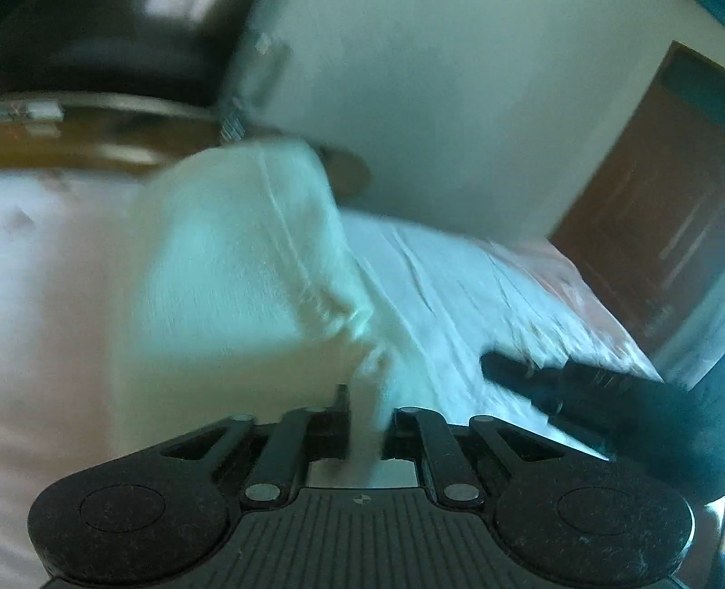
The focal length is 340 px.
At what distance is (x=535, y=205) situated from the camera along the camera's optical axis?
1509 millimetres

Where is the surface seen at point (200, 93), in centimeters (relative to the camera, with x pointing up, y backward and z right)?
(47.3, -55.1, -34.7)

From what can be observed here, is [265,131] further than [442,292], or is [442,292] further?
[265,131]

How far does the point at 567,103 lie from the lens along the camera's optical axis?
1.086 metres

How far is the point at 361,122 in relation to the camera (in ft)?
3.195

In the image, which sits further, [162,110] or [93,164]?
[162,110]

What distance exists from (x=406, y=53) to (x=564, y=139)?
915 millimetres

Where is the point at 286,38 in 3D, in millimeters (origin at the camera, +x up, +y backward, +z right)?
(770, -697, -212)

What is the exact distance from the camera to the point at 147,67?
0.452 metres

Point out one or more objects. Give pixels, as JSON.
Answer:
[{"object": "brown door", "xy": [657, 204]}, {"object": "pale cream knitted garment", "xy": [236, 272]}]

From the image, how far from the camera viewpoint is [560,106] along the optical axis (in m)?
1.096

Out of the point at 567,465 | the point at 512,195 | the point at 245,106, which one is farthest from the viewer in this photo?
the point at 512,195

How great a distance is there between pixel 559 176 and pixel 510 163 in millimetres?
376

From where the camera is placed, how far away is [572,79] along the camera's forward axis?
3.263 ft

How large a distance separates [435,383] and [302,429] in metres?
0.202

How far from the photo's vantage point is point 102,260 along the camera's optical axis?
0.193m

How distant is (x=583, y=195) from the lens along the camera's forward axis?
148.8 centimetres

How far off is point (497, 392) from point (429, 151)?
107.2cm
